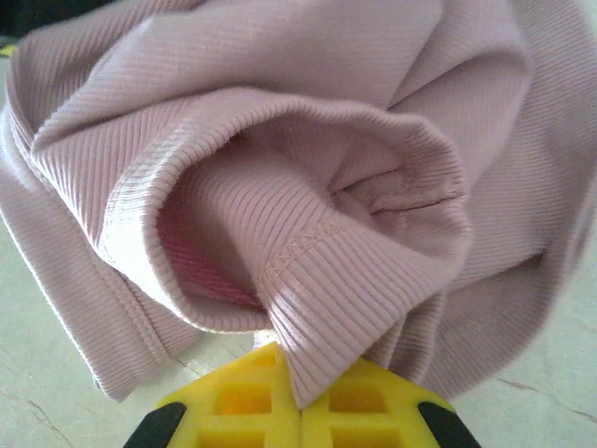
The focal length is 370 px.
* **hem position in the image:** 354,308
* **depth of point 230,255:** 8 cm.
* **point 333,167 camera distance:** 10 cm.
